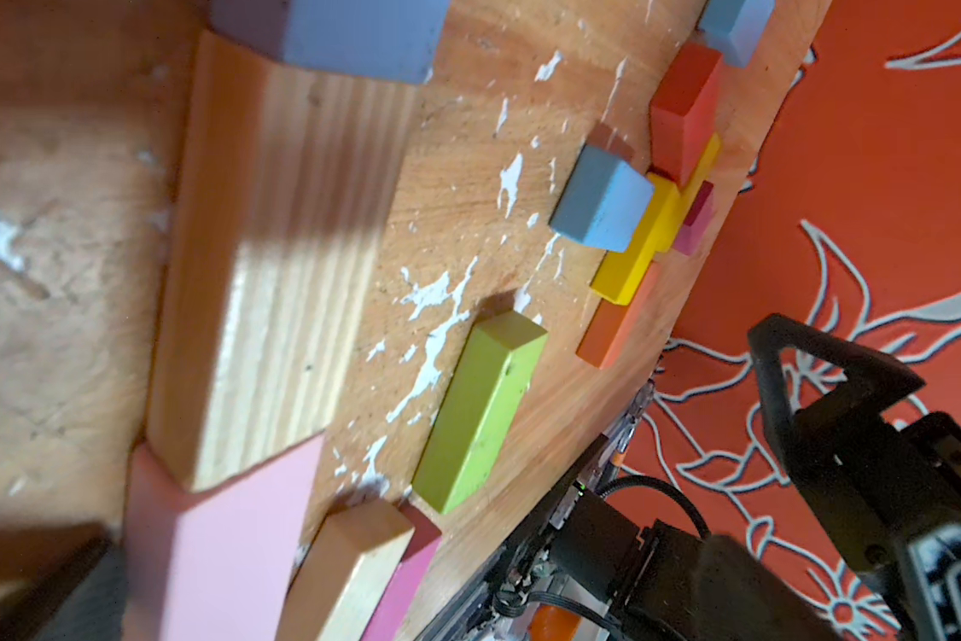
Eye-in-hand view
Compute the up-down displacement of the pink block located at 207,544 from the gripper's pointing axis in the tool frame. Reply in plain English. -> Estimate: 0.004 meters up.
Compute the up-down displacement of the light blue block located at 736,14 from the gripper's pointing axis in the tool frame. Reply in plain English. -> Estimate: 0.061 meters up.
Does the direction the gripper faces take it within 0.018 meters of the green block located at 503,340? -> nope
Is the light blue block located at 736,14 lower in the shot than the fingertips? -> Nope.
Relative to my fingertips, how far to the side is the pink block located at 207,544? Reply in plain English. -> It comes to 0.033 meters left.
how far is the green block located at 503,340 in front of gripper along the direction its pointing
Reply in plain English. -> The green block located at 503,340: 0.082 meters.
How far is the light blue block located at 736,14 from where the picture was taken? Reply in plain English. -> Roughly 0.221 meters.
